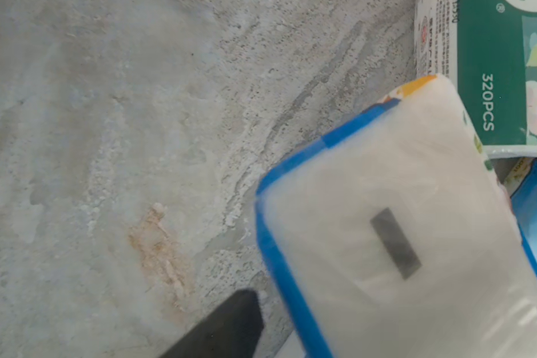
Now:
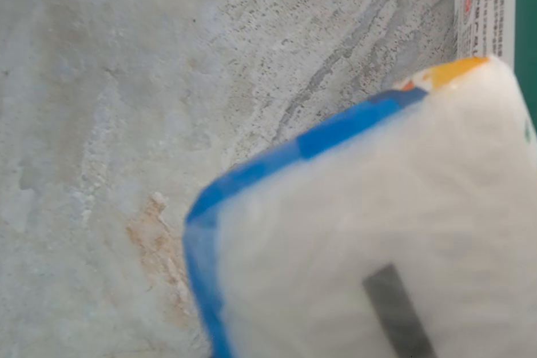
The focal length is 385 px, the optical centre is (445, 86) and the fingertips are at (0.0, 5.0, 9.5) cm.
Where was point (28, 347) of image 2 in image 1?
[33, 349]
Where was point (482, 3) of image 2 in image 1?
[434, 35]
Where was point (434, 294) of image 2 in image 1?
[416, 224]
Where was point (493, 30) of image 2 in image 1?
[442, 54]
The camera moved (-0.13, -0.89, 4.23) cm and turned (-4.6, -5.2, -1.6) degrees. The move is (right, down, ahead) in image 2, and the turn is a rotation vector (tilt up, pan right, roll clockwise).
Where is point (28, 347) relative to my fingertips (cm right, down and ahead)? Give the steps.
In image 1: (33, 349)
Lens distortion: small
With the camera's turn undone = (33, 349) rotated by (4.6, 5.2, 1.6) degrees = (112, 277)
Shift in x = 112 - 28 = 84 px
Pixels from centre = 112 - 445 = -333 px
Depth = (focal length * move right - pixels from centre * move ahead) / shift = (385 * (-0.13) - (-333) * 4.23) / 84 = (-50.05 - (-1408.59)) / 84 = 1358.54 / 84 = 16.2 cm
Right of the camera: about -17.7 cm
Down from the camera: about 10.3 cm
From the fingertips = (right, down, depth) - fingertips = (-17.7, 10.3, 16.2) - (0.0, 5.0, 9.5) = (-17.7, 5.3, 6.7) cm
Between the fingers? no
